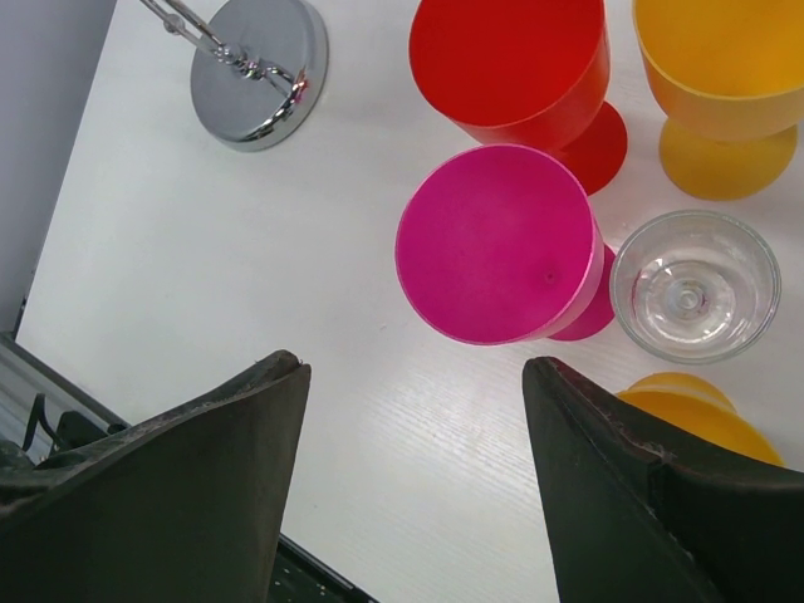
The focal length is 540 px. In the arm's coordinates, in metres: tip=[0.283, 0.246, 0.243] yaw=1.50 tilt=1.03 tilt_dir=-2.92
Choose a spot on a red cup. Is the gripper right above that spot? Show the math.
Red cup: pixel (506, 55)
Going straight down, the gripper lands at: (572, 357)
Error right in the image ≈ 0.001 m
Error up in the image ≈ 0.135 m
Image right, in the arm's axes = (cos(yaw), sin(yaw)) = (cos(1.50), sin(1.50)) = (0.071, 0.997)
Image up, in the arm's axes = (-sin(yaw), cos(yaw)) = (-0.997, 0.071)
Move = error right × image right + error up × image up = 0.001 × (0.071, 0.997) + 0.135 × (-0.997, 0.071) = (-0.135, 0.011) m
Goal = tip + move = (0.283, 0.246) + (-0.135, 0.011) = (0.148, 0.257) m
Length of the move = √((-0.135)² + 0.011²) = 0.135 m
Lined up (within 0.02 m)? 0.135 ≥ 0.02, so no
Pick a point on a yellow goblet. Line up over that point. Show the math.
Yellow goblet: pixel (750, 59)
Going straight down, the gripper lands at: (572, 357)
Error right in the image ≈ 0.100 m
Error up in the image ≈ 0.134 m
Image right, in the arm's axes = (cos(yaw), sin(yaw)) = (cos(1.50), sin(1.50)) = (0.071, 0.997)
Image up, in the arm's axes = (-sin(yaw), cos(yaw)) = (-0.997, 0.071)
Move = error right × image right + error up × image up = 0.100 × (0.071, 0.997) + 0.134 × (-0.997, 0.071) = (-0.126, 0.109) m
Goal = tip + move = (0.283, 0.246) + (-0.126, 0.109) = (0.157, 0.355) m
Length of the move = √((-0.126)² + 0.109²) = 0.167 m
Lined up before moving (within 0.02 m)? 0.167 ≥ 0.02, so no
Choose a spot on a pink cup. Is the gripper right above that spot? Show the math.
Pink cup: pixel (503, 256)
Going straight down, the gripper lands at: (572, 357)
Error right in the image ≈ -0.018 m
Error up in the image ≈ 0.054 m
Image right, in the arm's axes = (cos(yaw), sin(yaw)) = (cos(1.50), sin(1.50)) = (0.071, 0.997)
Image up, in the arm's axes = (-sin(yaw), cos(yaw)) = (-0.997, 0.071)
Move = error right × image right + error up × image up = -0.018 × (0.071, 0.997) + 0.054 × (-0.997, 0.071) = (-0.055, -0.014) m
Goal = tip + move = (0.283, 0.246) + (-0.055, -0.014) = (0.228, 0.232) m
Length of the move = √((-0.055)² + (-0.014)²) = 0.057 m
Lined up (within 0.02 m)? 0.057 ≥ 0.02, so no
